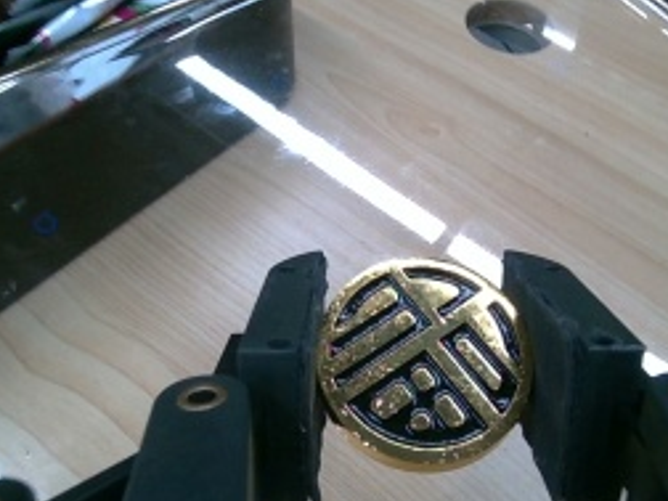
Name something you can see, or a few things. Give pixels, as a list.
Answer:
- clear lid (624,165)

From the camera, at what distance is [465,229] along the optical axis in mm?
244

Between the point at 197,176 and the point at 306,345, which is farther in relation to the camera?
the point at 197,176

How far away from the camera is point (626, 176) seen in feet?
0.86

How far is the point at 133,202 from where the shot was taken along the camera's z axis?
0.785 feet

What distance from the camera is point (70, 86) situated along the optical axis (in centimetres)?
22.8

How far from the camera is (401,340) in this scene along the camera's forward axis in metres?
0.09

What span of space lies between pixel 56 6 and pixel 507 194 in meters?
0.20

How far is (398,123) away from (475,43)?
7.6 cm

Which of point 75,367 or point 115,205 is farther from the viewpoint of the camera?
point 115,205

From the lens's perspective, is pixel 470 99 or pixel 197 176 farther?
pixel 470 99

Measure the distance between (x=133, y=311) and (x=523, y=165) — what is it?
0.592ft

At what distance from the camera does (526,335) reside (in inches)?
3.34

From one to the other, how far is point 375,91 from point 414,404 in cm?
23.1

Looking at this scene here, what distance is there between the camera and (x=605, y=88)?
11.56 inches

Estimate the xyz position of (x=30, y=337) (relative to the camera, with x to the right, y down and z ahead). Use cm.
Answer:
(-11.0, 3.2, 21.5)

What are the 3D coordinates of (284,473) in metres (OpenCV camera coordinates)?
(-0.006, 0.028, 0.073)

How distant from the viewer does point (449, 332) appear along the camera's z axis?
8.6 centimetres
